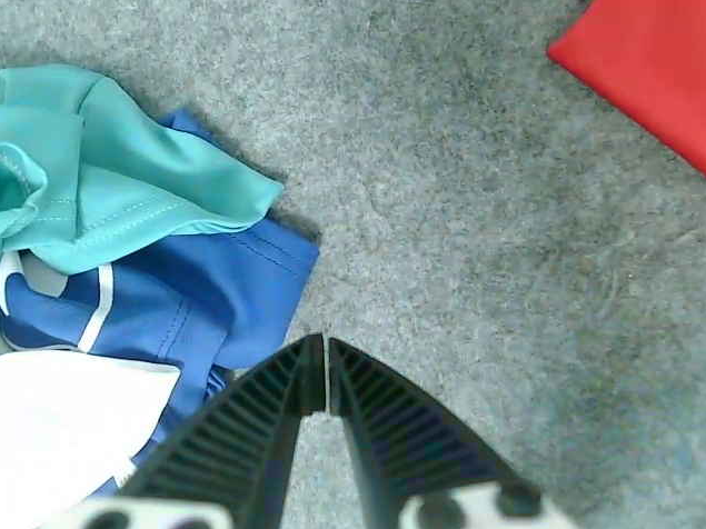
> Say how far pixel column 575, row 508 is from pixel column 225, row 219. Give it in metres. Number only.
0.22
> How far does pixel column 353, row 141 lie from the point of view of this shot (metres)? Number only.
0.23
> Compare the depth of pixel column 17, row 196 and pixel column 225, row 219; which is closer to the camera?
pixel column 17, row 196
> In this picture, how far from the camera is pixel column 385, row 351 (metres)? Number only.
0.25
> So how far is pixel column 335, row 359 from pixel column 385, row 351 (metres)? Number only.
0.13
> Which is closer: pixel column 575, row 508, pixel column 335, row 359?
pixel column 335, row 359
